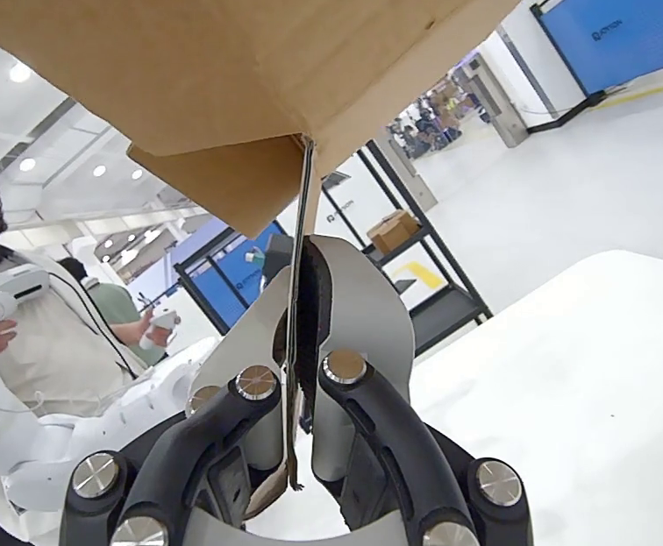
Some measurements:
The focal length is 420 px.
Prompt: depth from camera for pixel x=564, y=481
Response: 35.5 cm.

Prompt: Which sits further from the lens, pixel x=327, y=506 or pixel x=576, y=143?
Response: Pixel x=576, y=143.

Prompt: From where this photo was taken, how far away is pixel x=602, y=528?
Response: 30.3 cm.

